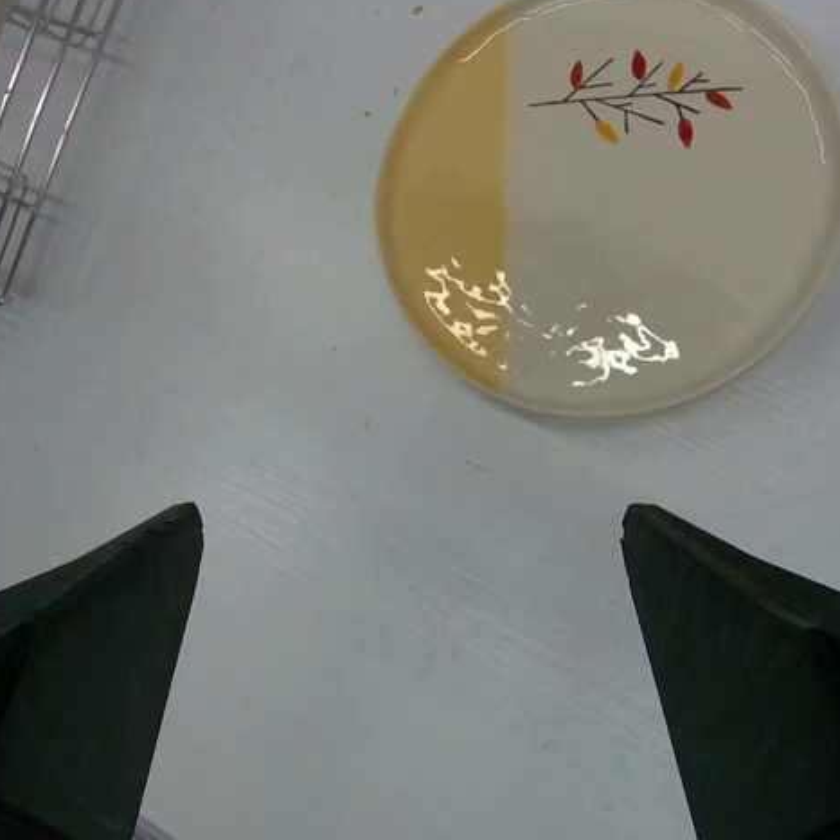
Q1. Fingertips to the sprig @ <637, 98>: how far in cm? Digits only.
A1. 26.1

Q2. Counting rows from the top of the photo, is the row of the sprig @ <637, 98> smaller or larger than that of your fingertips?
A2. smaller

